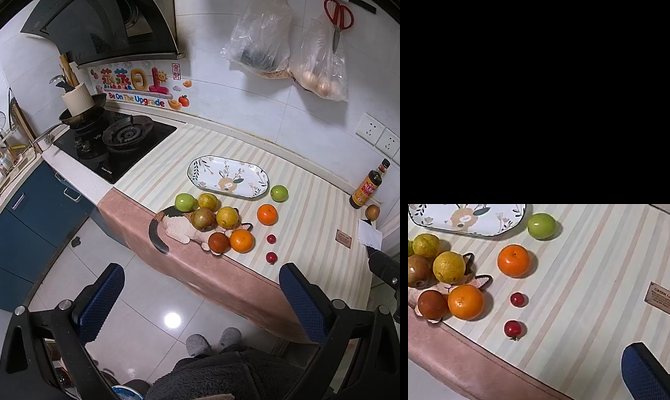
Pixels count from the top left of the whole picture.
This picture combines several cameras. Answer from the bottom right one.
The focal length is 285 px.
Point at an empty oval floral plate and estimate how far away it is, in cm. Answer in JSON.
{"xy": [467, 207], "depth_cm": 64.6}
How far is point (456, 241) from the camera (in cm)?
60.8
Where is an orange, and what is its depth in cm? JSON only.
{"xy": [465, 302], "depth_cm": 48.4}
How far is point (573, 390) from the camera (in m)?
0.43
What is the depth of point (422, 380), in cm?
119.0
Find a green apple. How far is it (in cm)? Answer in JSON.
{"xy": [542, 226], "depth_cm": 55.6}
